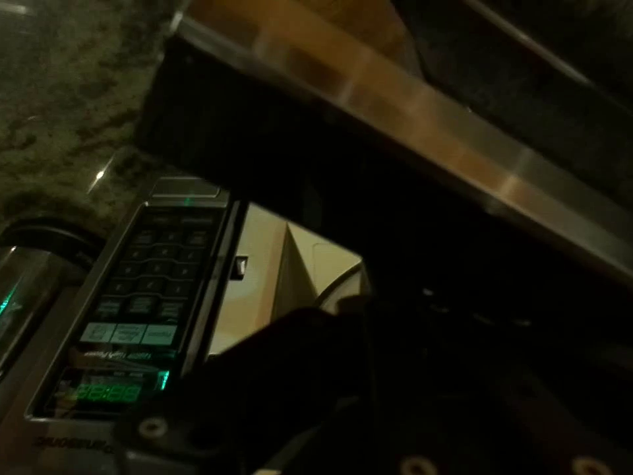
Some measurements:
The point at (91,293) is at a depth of 34 cm.
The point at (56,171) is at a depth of 49 cm.
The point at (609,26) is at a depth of 37 cm.
